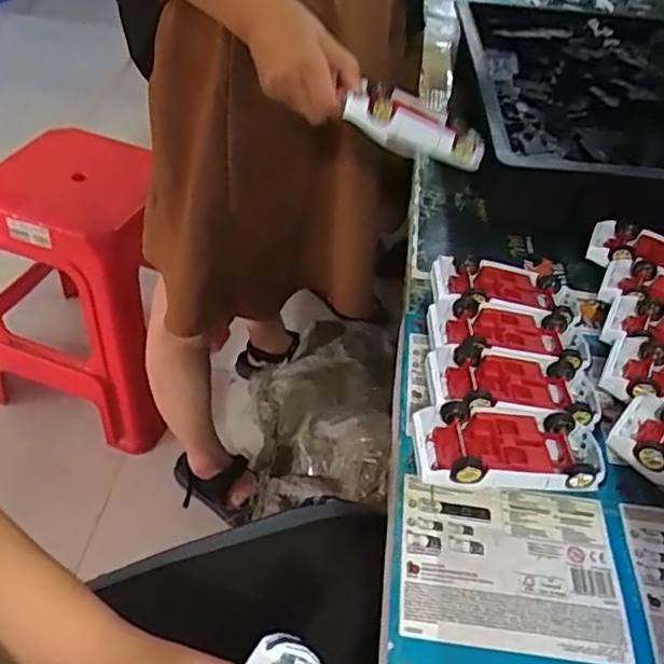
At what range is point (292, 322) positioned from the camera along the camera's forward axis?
1.417 m

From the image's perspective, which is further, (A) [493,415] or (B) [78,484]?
(B) [78,484]

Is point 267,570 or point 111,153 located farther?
point 111,153

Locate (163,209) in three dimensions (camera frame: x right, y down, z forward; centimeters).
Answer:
(-19.4, -14.1, 75.3)

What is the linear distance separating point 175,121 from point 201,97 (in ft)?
0.205

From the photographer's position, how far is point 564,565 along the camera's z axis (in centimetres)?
40.8

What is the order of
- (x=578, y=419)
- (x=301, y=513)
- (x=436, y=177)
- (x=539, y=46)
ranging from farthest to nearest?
(x=539, y=46) > (x=436, y=177) > (x=301, y=513) > (x=578, y=419)

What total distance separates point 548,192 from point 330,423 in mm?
645

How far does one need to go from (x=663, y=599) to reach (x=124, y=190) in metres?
0.953

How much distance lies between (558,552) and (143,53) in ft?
1.998

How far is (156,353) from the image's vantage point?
1.013 meters

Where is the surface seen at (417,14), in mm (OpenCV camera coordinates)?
(86, -317, 653)

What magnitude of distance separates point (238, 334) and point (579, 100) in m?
0.848

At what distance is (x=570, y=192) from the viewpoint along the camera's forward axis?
62.0 centimetres

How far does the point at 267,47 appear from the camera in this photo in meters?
0.521

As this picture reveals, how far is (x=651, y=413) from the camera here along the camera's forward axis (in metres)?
0.472

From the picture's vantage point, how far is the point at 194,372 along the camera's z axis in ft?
3.287

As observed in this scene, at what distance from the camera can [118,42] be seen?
224.5 centimetres

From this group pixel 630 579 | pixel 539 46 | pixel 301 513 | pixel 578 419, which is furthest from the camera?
pixel 539 46

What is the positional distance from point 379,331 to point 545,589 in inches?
34.89

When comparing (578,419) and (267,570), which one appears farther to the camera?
(267,570)

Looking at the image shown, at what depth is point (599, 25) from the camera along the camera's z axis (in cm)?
88.9

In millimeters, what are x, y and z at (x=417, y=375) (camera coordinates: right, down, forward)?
(68, 35, 517)
